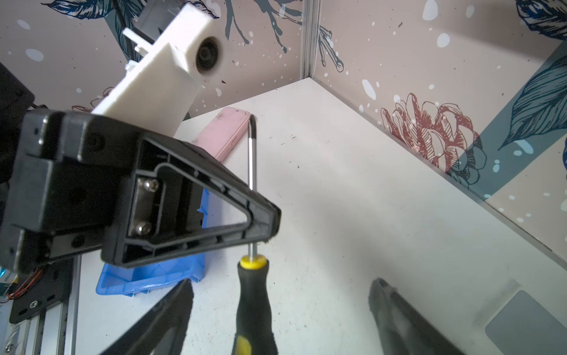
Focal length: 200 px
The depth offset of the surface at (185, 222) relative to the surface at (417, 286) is -19 cm.
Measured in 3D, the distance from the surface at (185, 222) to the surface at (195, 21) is 11 cm.
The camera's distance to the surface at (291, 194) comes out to 43 cm.
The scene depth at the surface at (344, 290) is 32 cm.
